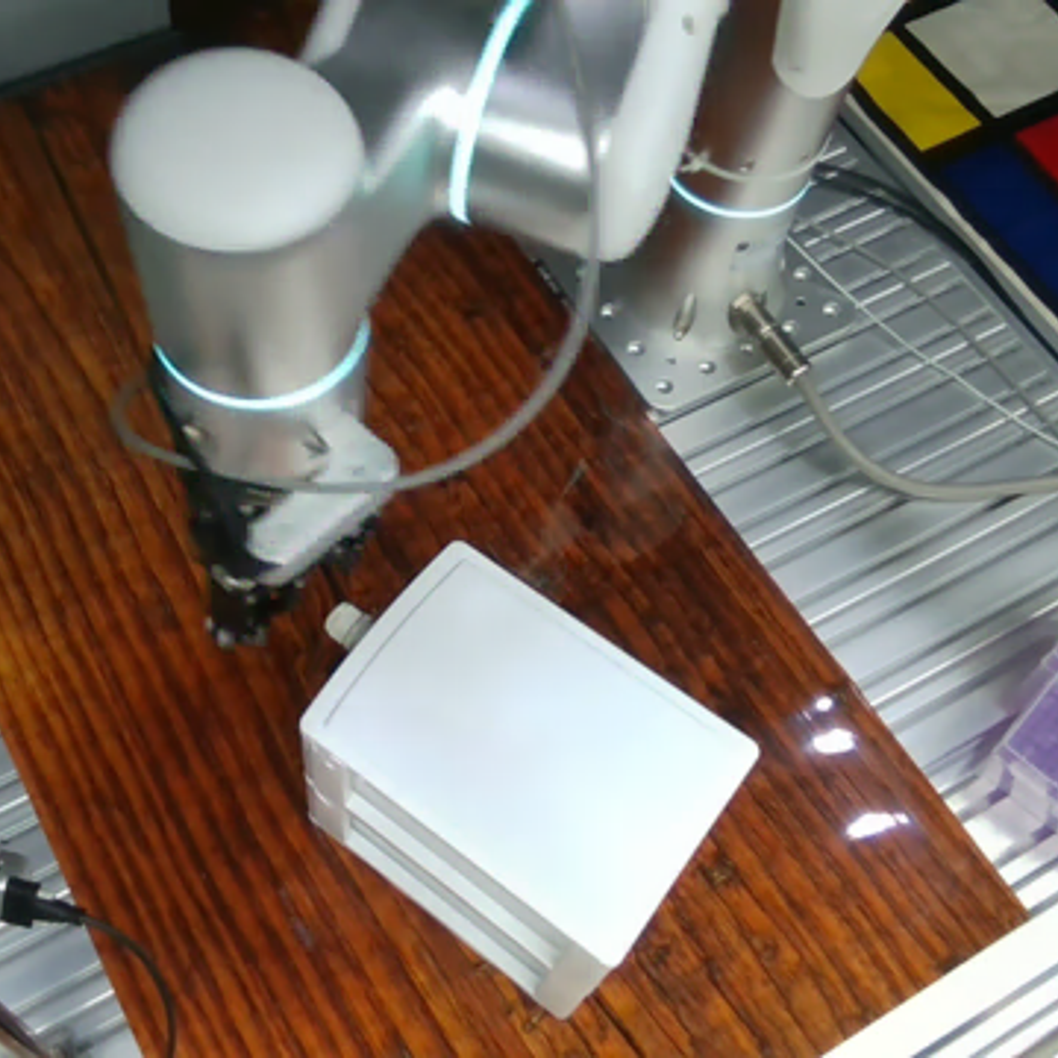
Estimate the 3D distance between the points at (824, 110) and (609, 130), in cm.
51.5
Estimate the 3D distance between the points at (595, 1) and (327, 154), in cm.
15.4
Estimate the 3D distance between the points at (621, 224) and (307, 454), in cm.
18.1
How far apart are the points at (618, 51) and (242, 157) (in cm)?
18.0
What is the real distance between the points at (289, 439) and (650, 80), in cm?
22.2
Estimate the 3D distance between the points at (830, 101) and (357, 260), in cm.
58.8
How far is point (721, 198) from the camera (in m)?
1.067
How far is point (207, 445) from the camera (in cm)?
64.8
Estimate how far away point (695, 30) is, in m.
0.558
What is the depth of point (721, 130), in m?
1.014
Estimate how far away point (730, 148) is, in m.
1.022
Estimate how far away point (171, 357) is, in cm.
59.4
